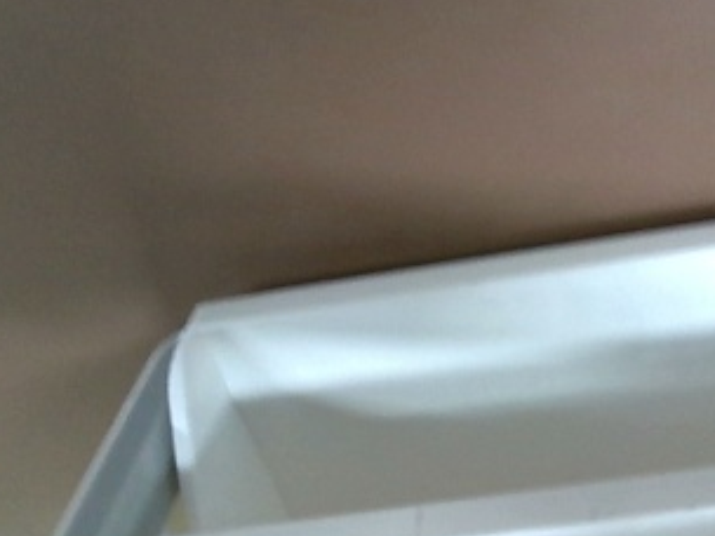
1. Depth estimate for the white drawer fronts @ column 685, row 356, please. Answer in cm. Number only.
23.8
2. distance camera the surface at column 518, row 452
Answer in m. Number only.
0.259
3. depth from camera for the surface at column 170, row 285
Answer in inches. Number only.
10.9
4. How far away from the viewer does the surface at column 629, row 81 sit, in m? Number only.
0.220
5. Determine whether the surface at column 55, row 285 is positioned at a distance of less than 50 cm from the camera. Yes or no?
Yes
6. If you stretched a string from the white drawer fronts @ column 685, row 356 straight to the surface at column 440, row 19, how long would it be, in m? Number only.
0.110
